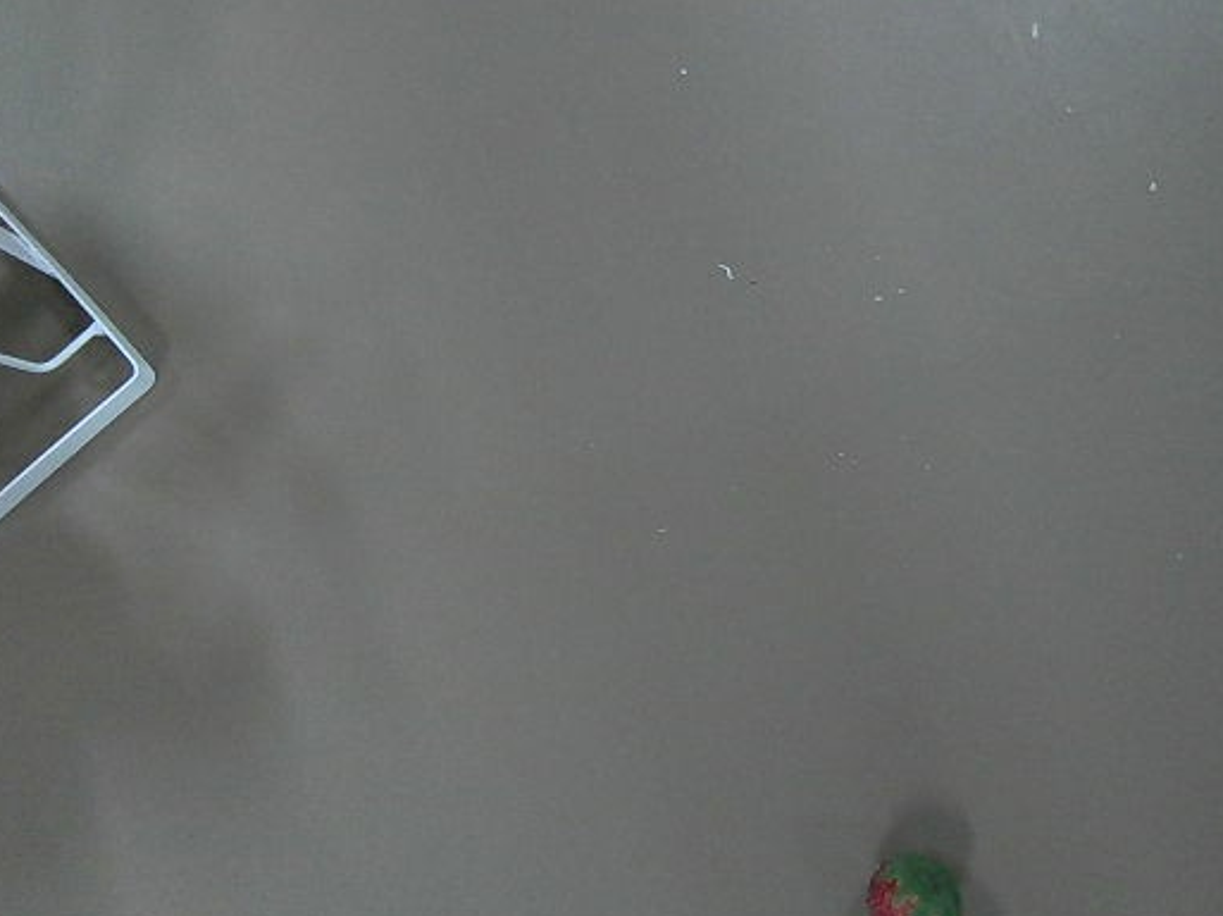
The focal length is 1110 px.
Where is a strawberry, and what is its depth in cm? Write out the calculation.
Location: (916, 895)
Edges: (868, 901), (959, 901)
Span in the image = 959 - 868 = 91 px
Actual span ≈ 3.0 cm
Depth = focal length · actual span / span in the image = 1110 · 3.0 / 91 = 36.6 cm
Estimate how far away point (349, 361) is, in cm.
43.0
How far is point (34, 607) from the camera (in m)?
0.411
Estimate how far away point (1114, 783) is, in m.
0.400
